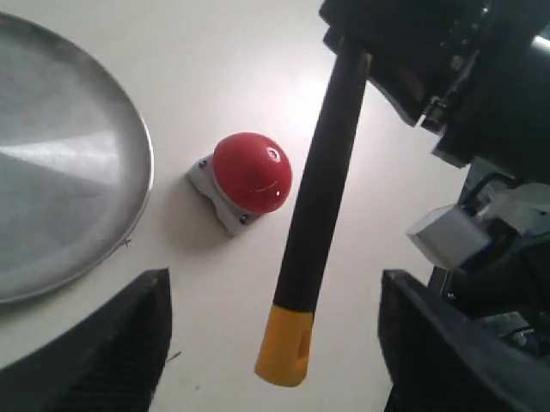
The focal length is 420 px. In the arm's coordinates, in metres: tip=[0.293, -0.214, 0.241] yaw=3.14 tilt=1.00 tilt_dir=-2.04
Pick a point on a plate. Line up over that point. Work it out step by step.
Plate: pixel (77, 152)
Where the gripper would land: (69, 370)
Offset right in the image: about -0.030 m
Offset up in the image: about 0.178 m
Image right, in the arm's axes = (cos(yaw), sin(yaw)) = (cos(3.14), sin(3.14)) = (-1.000, 0.002)
Image up, in the arm's axes = (-sin(yaw), cos(yaw)) = (-0.002, -1.000)
Move = offset right * image right + offset up * image up = -0.030 * (-1.000, 0.002) + 0.178 * (-0.002, -1.000) = (0.030, -0.178) m
New position = tip + move = (0.293, -0.214) + (0.030, -0.178) = (0.323, -0.392) m
Distance to move = sqrt(0.030^2 + (-0.178)^2) = 0.181 m
Already lined up (within 0.02 m)? 0.181 >= 0.02, so no
